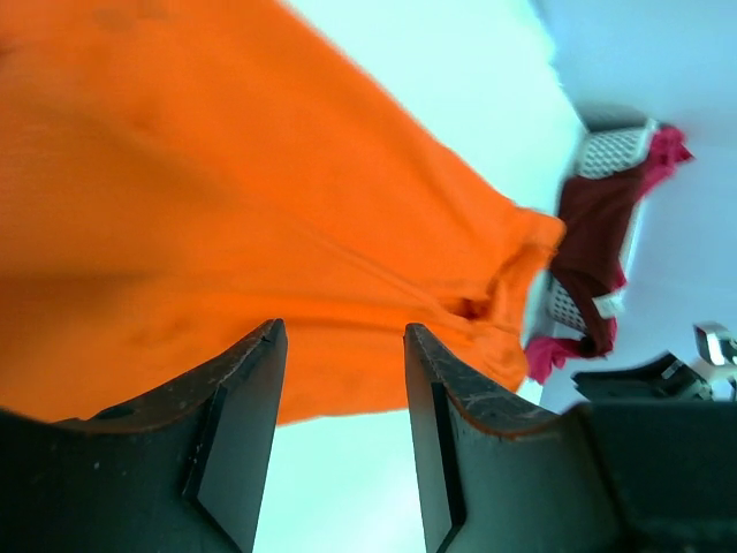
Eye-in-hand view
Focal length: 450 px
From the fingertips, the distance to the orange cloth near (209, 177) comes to 3.3 inches.
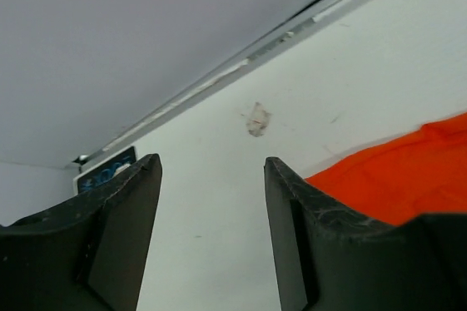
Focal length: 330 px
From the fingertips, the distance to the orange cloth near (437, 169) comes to 6.3 inches.
